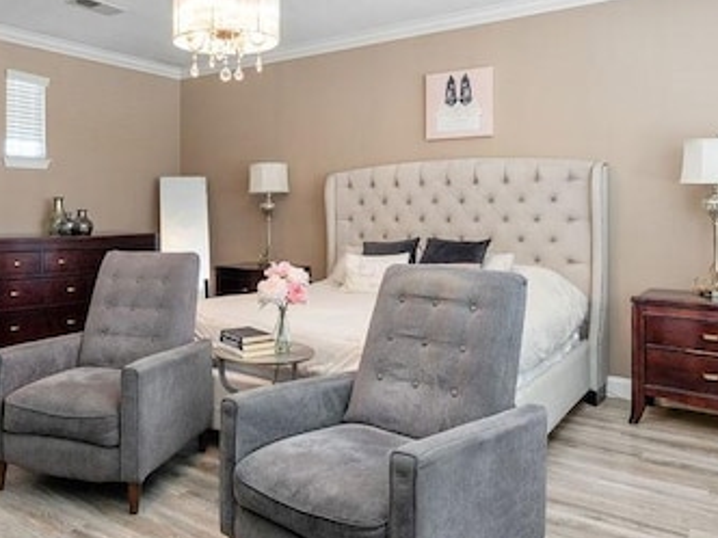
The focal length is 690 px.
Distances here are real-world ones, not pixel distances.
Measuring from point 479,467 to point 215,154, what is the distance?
203 inches

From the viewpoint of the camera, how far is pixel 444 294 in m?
2.62

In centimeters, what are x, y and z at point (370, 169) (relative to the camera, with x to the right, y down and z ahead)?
(8, -82, 564)

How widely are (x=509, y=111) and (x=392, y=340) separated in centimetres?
301

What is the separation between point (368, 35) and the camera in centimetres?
563

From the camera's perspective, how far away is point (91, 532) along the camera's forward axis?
8.77ft

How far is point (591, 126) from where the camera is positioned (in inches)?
193

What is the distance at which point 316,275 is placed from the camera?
6.09 m

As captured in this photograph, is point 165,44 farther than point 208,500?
Yes

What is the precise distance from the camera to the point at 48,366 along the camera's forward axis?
10.6 feet

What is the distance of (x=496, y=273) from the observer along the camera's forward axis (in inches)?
102

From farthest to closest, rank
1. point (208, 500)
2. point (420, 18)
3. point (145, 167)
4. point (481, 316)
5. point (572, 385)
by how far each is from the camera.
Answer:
1. point (145, 167)
2. point (420, 18)
3. point (572, 385)
4. point (208, 500)
5. point (481, 316)

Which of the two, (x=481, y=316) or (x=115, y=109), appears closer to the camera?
(x=481, y=316)

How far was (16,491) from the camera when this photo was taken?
9.78 ft

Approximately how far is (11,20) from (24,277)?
204 cm

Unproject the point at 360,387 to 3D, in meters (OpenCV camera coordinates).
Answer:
(-0.01, 0.44, 2.70)

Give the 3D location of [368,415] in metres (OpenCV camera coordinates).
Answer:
(0.02, 0.53, 2.62)

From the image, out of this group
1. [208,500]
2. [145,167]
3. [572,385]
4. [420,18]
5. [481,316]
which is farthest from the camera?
[145,167]

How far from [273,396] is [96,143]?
4390 millimetres

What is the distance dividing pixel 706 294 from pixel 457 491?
9.70 ft

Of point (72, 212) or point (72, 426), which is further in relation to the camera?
point (72, 212)

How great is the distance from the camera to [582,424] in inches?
174

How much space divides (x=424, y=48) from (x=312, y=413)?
373cm
